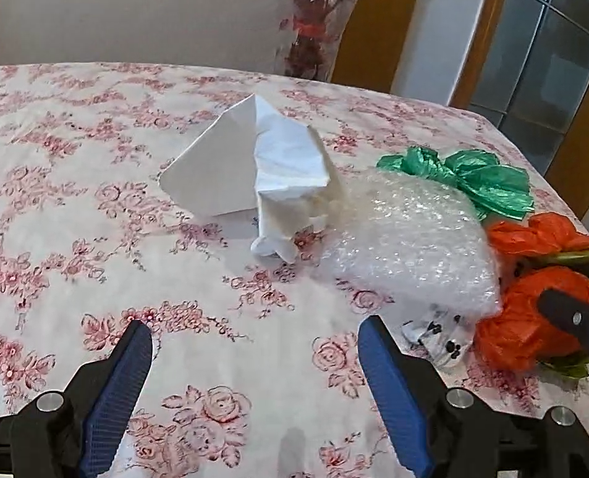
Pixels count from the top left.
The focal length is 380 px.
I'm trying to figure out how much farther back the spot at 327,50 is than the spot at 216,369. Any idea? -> 377 mm
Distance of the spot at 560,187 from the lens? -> 1508 mm
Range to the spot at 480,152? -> 290 mm
